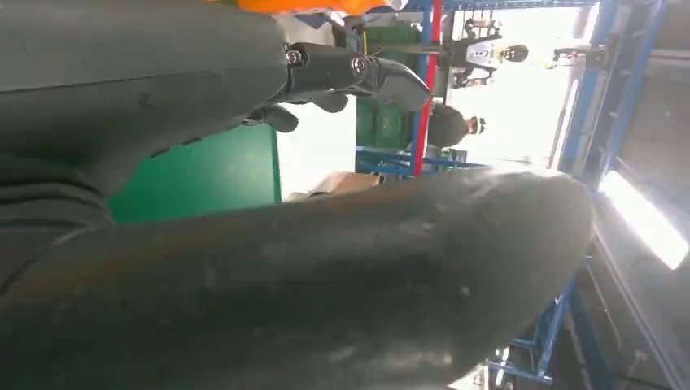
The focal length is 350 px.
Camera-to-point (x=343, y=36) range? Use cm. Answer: 103.0
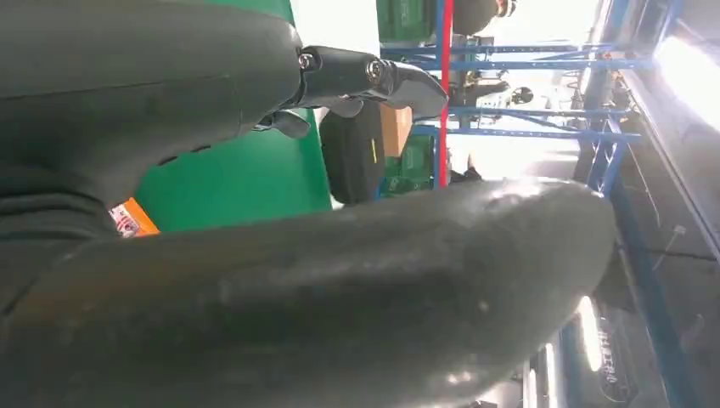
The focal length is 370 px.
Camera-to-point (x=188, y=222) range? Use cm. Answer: 50.3
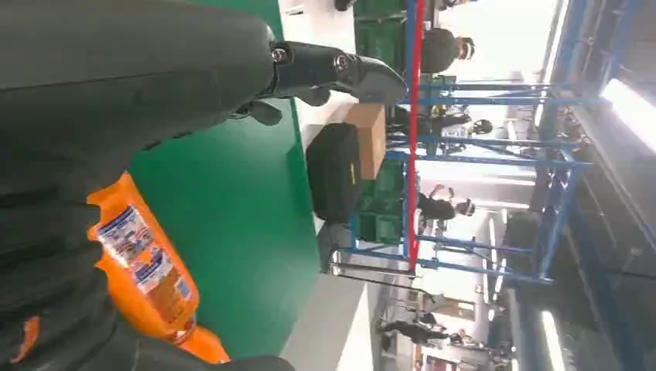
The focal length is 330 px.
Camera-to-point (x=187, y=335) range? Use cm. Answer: 45.0
